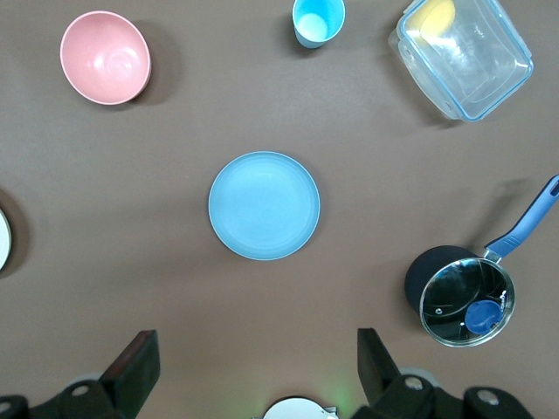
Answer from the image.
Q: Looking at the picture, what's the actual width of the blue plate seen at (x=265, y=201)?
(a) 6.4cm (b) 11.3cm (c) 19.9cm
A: c
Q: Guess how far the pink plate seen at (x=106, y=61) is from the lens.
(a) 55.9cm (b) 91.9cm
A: a
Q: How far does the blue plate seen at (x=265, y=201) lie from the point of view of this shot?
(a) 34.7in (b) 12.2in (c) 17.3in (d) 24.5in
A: d
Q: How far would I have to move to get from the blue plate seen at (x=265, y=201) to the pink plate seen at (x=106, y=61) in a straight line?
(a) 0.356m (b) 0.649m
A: a
